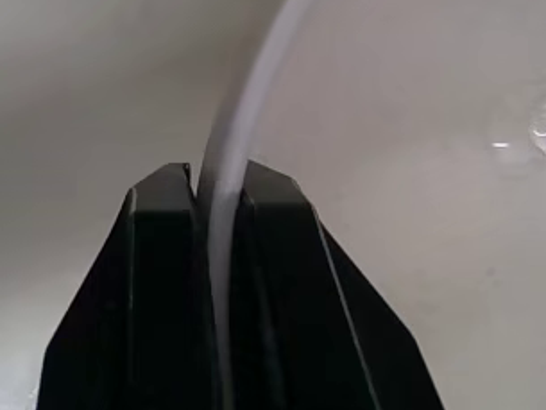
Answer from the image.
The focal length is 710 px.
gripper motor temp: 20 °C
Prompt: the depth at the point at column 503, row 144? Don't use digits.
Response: fourteen centimetres

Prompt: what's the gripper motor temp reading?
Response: 20 °C

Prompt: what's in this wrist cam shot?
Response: A close-up of a dark two-fingered gripper with a pale curved strip or rim running between its fingers, against smooth off-white surfaces.

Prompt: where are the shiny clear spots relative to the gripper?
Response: They're on the pale surface to the right of the gripper, higher up in the view.

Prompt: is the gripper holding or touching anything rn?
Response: It appears to have a pale, curved strip or rim between its fingers.

